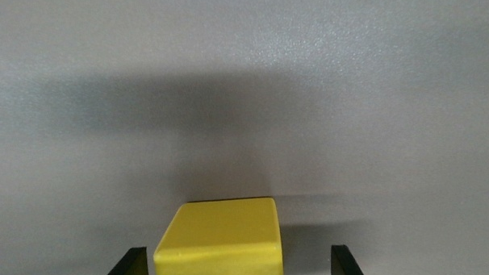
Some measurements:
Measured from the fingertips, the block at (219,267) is 0.05 metres away.
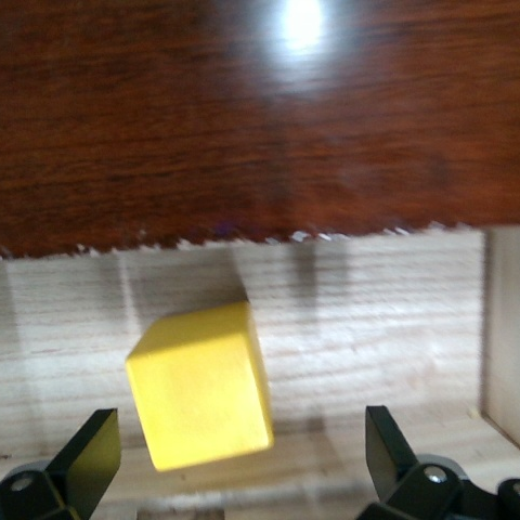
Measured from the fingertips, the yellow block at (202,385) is 0.02 metres away.
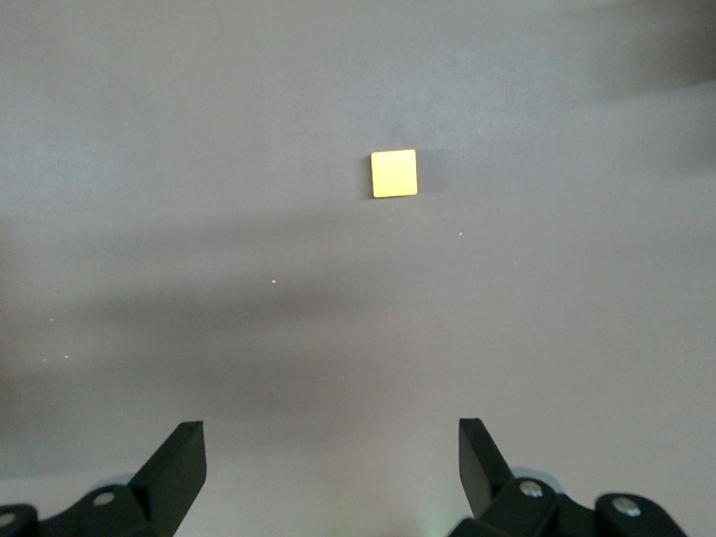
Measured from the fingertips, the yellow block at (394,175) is 0.36 metres away.
